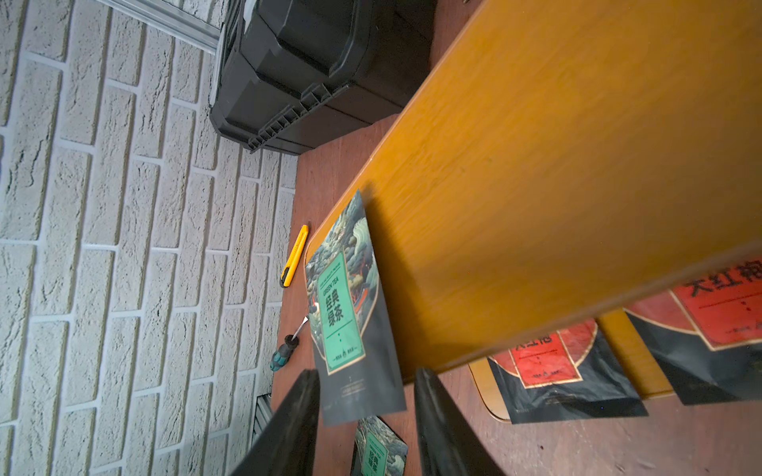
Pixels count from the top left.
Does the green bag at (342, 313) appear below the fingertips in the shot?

no

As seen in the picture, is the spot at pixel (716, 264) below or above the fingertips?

above

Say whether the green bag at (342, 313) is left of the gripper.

yes

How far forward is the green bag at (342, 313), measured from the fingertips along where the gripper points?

about 3.6 centimetres

